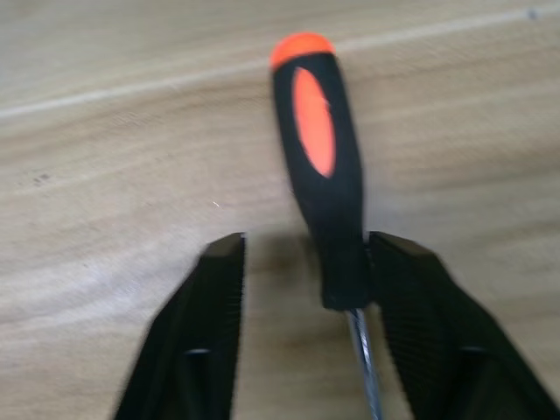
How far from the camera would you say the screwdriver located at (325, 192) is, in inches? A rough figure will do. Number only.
4
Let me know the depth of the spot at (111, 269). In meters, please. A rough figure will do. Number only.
0.13
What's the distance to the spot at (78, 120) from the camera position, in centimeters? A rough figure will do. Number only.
14
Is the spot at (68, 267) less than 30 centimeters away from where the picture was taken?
Yes.
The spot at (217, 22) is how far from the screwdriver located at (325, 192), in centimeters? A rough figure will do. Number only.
9
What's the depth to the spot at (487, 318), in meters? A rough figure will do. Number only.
0.07
